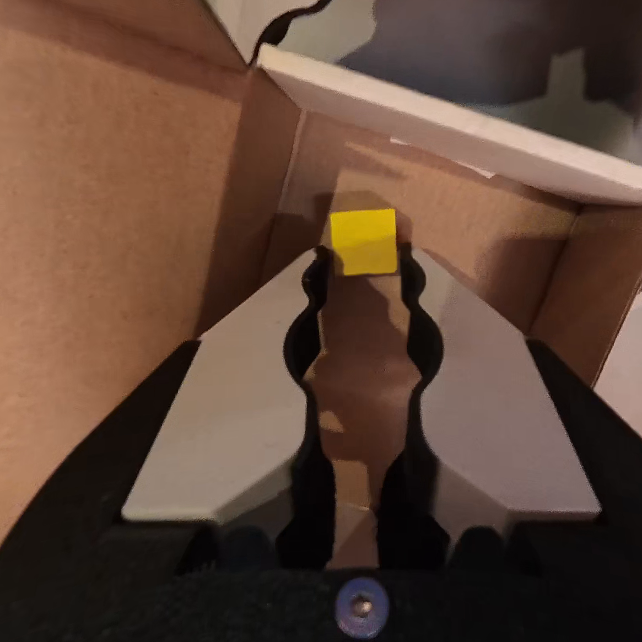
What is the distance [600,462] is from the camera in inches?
2.63

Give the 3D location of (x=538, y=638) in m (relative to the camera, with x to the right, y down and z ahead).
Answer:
(0.023, 0.034, 0.047)

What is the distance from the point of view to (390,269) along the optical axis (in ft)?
0.452

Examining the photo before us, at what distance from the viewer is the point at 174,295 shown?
11.1cm

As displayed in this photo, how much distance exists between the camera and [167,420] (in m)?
0.081

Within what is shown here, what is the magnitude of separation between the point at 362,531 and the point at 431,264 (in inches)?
4.93

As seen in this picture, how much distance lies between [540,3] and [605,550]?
0.151 meters

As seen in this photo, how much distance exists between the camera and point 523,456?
69mm

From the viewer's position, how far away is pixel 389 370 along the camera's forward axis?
0.169m

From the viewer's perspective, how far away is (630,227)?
0.108 metres

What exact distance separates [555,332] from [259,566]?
11.6 cm

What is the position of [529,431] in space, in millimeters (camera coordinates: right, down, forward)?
(36, 19, 73)

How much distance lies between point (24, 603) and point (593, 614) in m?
0.066

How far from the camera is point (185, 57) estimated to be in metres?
0.090

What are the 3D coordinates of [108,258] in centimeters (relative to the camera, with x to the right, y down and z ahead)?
(-4.6, -1.4, 10.3)

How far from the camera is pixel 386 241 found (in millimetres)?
135
